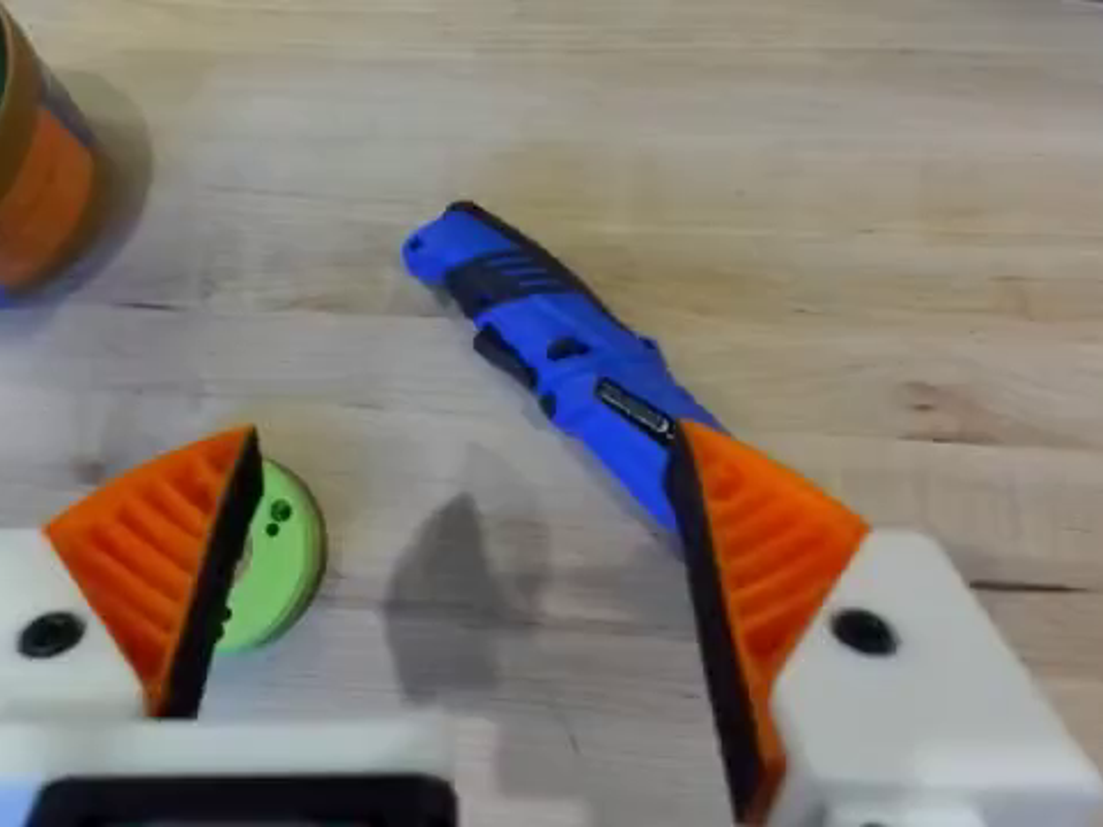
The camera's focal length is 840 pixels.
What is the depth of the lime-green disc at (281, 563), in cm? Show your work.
True span ≈ 6.8 cm
Edge pixels: (261, 643), (301, 485)
Apparent span = √((301 − 261)² + (643 − 485)²) = 163 px
Depth = focal length × true span ÷ apparent span = 840 × 6.8 ÷ 163 = 35.0 cm
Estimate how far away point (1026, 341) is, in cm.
36.4
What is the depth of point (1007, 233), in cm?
37.6
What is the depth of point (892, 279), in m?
0.377
